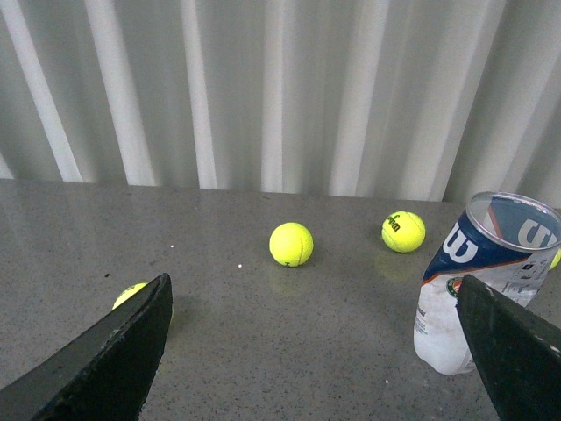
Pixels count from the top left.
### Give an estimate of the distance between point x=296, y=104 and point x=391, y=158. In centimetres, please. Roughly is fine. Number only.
22

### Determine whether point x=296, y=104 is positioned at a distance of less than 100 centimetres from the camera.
yep

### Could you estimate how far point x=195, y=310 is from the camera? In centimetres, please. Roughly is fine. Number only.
46

